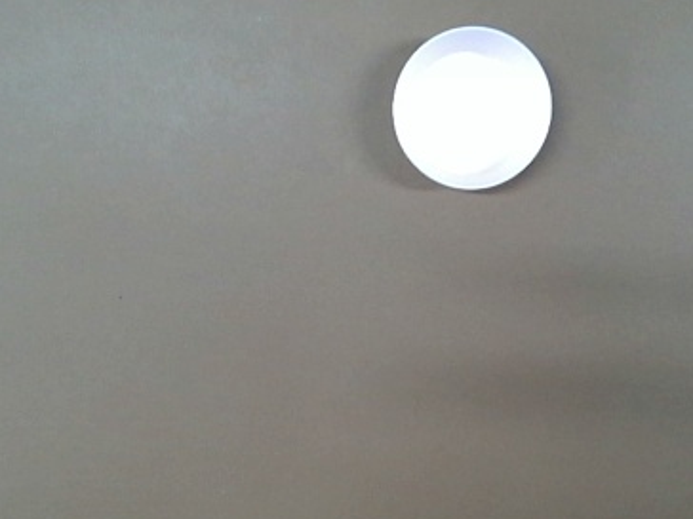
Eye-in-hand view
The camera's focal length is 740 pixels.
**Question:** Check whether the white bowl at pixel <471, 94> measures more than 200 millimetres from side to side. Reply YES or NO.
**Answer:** NO.

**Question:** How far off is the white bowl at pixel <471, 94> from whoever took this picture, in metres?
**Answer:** Approx. 0.593 metres.

